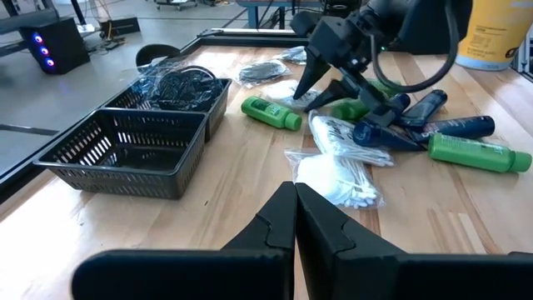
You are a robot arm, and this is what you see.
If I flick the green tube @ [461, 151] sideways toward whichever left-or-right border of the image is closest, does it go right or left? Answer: right
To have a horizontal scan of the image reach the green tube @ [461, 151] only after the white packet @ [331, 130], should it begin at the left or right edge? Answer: left
